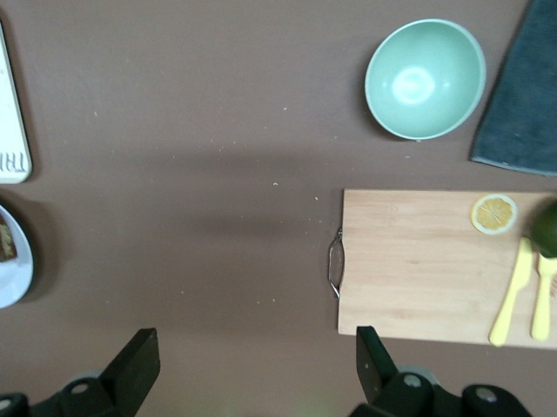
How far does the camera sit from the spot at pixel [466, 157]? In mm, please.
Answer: 457
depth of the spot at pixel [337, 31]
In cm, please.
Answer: 43.4
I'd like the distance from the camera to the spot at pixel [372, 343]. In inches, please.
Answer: 5.1
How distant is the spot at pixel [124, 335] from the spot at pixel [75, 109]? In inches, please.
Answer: 15.5
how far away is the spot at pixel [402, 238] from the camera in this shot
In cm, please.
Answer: 48.8
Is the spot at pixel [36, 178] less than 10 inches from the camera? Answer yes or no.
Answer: No.
